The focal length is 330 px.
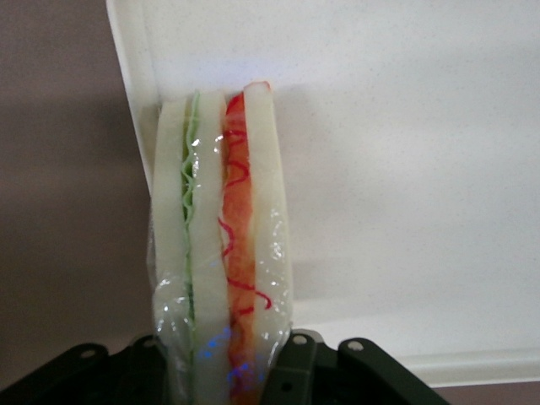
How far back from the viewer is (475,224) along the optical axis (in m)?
0.185

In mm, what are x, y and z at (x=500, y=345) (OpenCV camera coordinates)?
(158, 96, 224)

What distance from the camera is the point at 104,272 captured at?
0.198m

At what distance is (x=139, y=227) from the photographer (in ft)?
0.609

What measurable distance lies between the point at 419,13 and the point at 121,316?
0.236 metres

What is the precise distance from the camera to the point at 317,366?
10.7cm

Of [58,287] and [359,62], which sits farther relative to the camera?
[58,287]

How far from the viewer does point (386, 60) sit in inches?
5.87

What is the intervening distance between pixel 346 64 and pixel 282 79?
0.030 m

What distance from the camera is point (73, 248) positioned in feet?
0.624

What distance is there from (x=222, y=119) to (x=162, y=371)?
90 mm

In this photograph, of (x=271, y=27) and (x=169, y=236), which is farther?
(x=271, y=27)

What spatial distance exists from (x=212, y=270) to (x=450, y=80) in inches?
5.47

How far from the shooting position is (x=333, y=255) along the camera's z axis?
0.191 metres

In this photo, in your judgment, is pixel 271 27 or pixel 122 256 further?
pixel 122 256

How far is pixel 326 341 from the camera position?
0.718ft

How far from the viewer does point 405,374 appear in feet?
0.318

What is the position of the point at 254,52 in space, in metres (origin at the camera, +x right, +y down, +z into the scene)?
(-0.008, -0.069, 0.146)

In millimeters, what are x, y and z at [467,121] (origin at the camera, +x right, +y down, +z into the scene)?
(97, -43, 161)

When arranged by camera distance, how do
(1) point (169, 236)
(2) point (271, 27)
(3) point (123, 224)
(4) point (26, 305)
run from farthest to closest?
(4) point (26, 305) → (3) point (123, 224) → (2) point (271, 27) → (1) point (169, 236)

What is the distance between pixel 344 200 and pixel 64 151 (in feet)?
0.486

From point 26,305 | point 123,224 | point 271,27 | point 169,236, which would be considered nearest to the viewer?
point 169,236

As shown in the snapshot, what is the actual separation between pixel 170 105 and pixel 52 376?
10.3 centimetres
